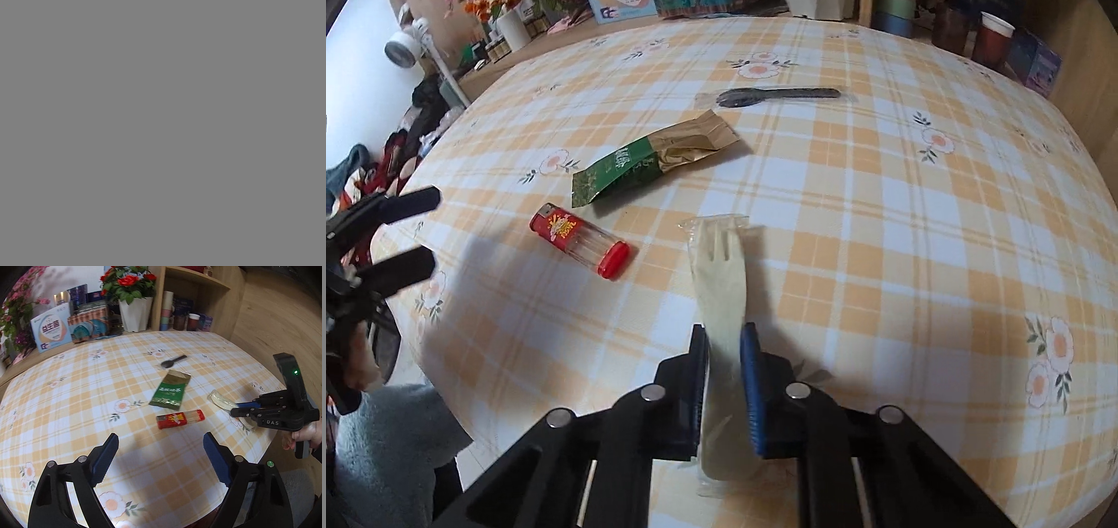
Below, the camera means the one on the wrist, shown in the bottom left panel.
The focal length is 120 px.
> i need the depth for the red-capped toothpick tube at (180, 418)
The red-capped toothpick tube at (180, 418) lies at roughly 19.8 centimeters from the camera.
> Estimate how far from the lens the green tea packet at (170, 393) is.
The green tea packet at (170, 393) appears at a camera distance of 22.9 centimeters.
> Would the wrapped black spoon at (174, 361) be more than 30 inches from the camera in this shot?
No
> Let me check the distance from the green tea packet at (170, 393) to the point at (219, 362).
The green tea packet at (170, 393) and the point at (219, 362) sit about 25.7 centimeters from each other.
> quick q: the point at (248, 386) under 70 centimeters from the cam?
Yes
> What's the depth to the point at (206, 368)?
The distance between the lens and the point at (206, 368) is 32.9 centimeters.
